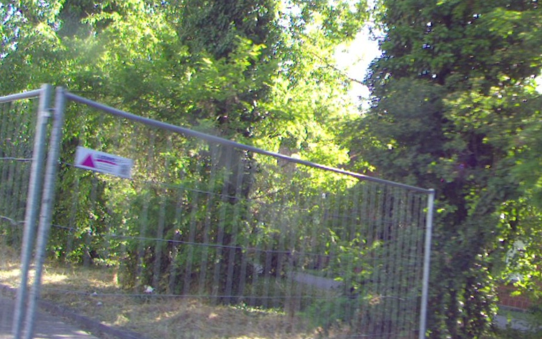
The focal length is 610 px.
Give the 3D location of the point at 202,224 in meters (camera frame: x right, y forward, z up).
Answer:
(-1.17, 10.86, -0.93)

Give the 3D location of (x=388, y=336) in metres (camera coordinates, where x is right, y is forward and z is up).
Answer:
(1.52, 7.67, -2.09)

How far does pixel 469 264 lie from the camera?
704 centimetres

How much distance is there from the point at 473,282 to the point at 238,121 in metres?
4.47

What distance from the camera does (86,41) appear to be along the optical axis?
46.0 feet

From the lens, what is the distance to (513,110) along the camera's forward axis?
740 cm

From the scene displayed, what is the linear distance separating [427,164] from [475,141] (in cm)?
163

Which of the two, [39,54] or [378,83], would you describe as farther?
[39,54]

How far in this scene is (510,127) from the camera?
6.96 m

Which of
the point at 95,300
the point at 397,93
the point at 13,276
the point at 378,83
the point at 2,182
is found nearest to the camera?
the point at 378,83

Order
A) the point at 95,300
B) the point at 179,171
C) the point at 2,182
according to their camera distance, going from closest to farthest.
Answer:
the point at 95,300, the point at 179,171, the point at 2,182

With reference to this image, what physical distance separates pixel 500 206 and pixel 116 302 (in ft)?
18.7

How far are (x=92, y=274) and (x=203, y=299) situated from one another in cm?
359

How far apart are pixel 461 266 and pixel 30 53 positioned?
8727 millimetres

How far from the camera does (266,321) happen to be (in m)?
8.69

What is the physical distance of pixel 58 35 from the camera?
1407 centimetres

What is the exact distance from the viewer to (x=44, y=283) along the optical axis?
10.6 meters

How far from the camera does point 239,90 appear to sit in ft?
28.6

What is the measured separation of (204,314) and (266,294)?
179 inches

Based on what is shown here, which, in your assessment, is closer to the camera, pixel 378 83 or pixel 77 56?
pixel 378 83

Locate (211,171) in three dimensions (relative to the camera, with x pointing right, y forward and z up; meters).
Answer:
(-0.93, 10.17, -0.06)

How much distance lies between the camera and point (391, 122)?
288 inches
